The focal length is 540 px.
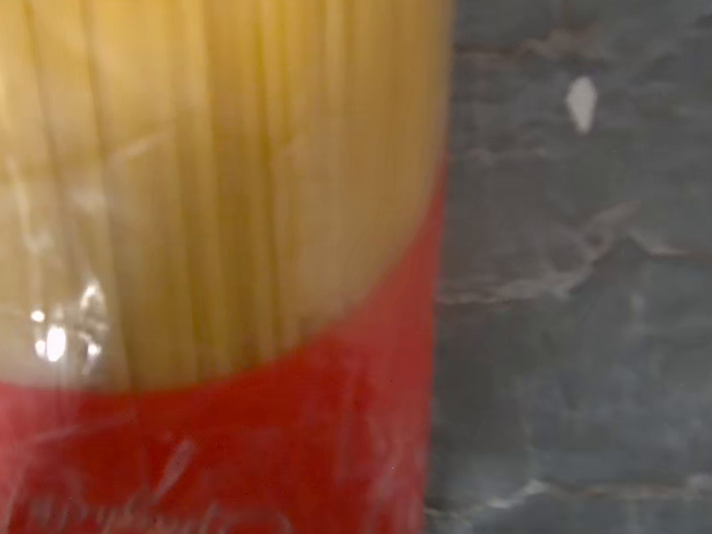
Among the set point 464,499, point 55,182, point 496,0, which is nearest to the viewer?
point 55,182

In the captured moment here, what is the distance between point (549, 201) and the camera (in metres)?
0.088

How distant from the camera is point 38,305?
56 millimetres

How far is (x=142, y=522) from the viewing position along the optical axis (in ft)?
0.216

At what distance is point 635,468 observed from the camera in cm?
10.2

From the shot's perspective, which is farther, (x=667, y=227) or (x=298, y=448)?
(x=667, y=227)

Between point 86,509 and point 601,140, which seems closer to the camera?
point 86,509

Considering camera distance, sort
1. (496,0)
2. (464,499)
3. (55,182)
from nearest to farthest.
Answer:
(55,182)
(496,0)
(464,499)

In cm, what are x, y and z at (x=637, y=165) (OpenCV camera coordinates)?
(3.6, -1.2, 8.7)

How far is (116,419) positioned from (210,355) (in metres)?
0.015

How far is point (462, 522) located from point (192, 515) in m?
0.058

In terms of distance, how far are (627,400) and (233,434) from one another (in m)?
0.066

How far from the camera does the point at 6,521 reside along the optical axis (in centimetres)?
6.8

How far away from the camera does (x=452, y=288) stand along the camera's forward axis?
0.091 metres

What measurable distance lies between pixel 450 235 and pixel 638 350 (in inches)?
1.29

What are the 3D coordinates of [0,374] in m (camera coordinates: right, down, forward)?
(-0.045, 0.013, 0.059)

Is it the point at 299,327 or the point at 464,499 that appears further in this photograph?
the point at 464,499

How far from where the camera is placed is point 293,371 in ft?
0.206

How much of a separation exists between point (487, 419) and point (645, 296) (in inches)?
1.11

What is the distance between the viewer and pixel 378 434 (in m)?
0.072

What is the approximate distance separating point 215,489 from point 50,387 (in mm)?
24

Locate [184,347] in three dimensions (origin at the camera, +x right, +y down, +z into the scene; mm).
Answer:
(-20, 9, 59)

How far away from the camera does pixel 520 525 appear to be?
106 millimetres
